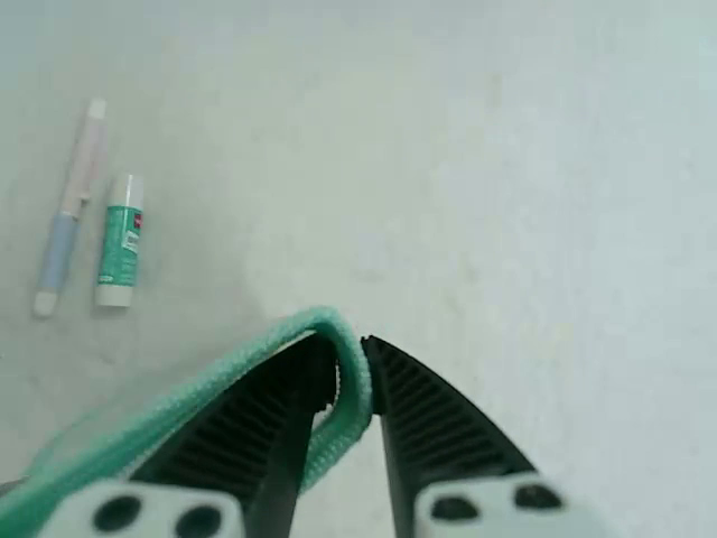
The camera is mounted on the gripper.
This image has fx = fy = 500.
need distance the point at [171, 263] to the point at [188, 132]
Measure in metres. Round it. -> 0.08 m
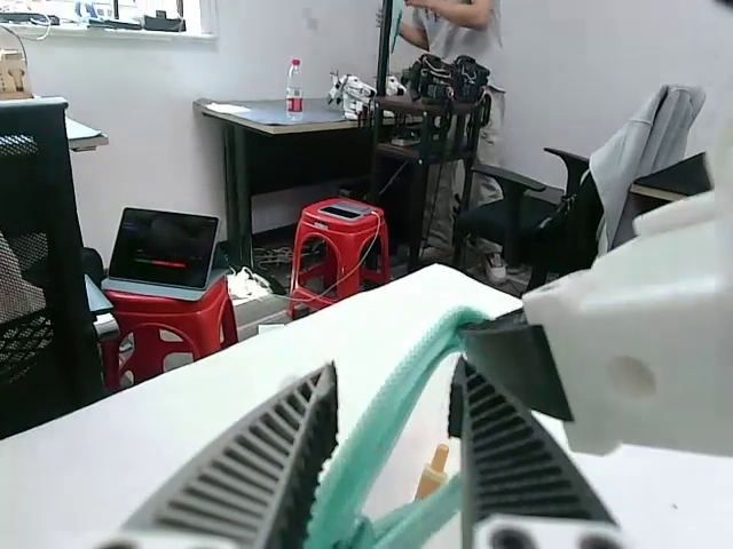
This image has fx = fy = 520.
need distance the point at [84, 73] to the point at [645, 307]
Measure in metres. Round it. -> 2.43 m
